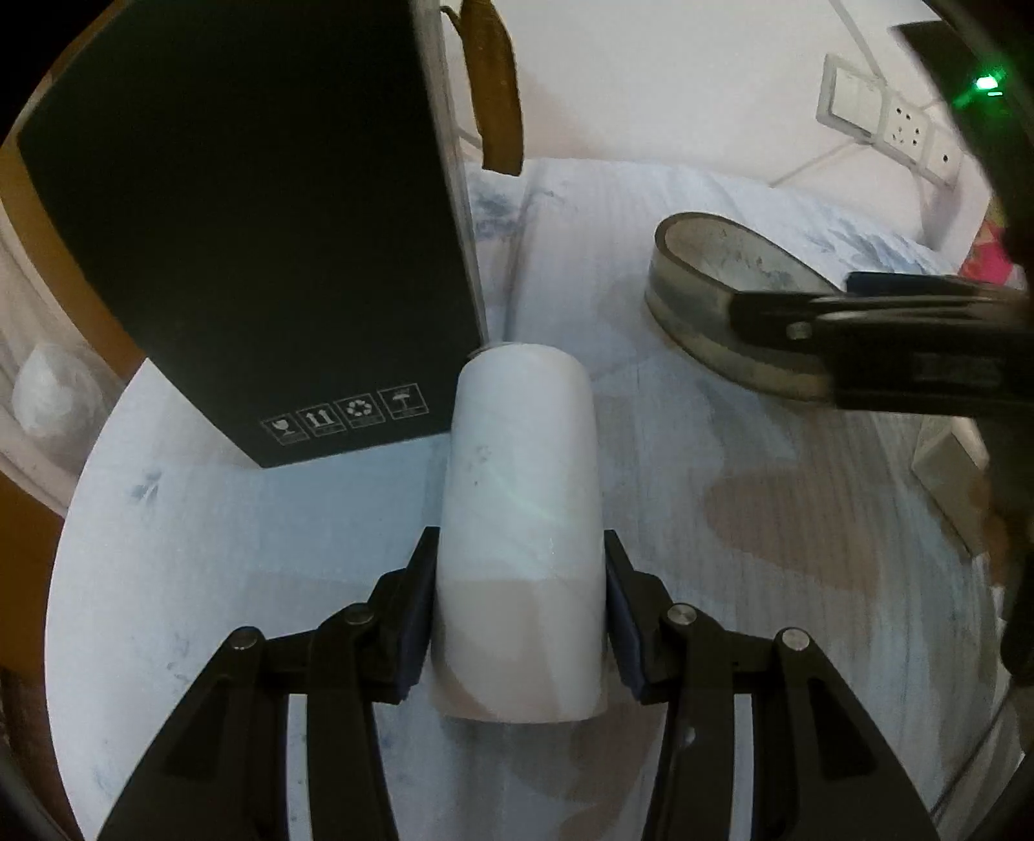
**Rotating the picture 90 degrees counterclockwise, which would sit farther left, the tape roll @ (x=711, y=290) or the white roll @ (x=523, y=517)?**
the tape roll

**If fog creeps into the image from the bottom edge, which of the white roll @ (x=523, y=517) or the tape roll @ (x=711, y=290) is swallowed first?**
the white roll

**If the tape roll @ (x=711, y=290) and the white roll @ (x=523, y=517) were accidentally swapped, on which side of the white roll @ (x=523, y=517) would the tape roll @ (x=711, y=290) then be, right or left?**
left

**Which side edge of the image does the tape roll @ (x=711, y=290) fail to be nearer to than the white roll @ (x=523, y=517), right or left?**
left

